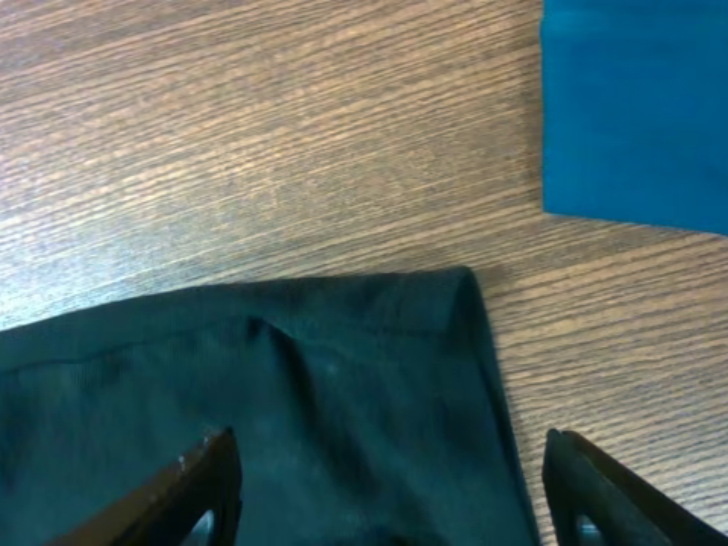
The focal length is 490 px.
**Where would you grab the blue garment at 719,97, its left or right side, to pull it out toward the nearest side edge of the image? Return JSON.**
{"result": "right"}

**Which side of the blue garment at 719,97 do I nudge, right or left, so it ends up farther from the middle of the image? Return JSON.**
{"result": "left"}

